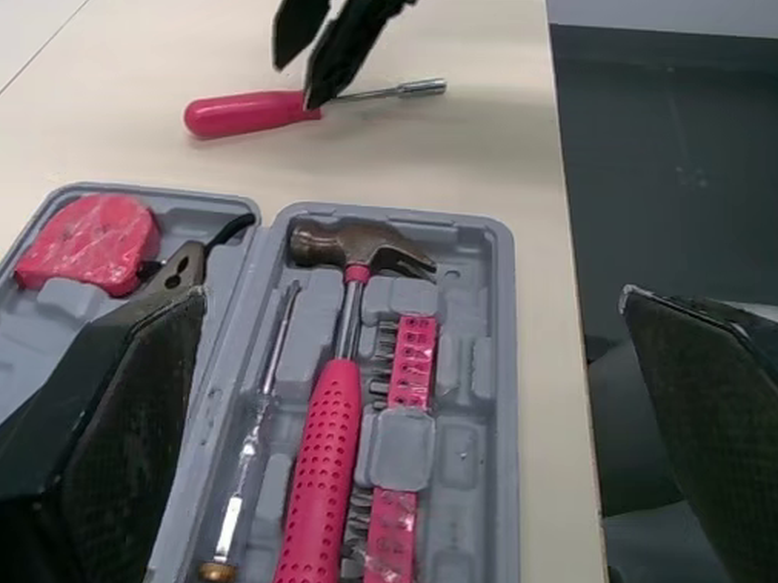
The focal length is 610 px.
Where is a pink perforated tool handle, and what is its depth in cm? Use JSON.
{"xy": [305, 580], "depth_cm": 19.8}
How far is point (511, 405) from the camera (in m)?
0.238
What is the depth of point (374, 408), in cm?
24.4
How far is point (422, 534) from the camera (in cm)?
21.6
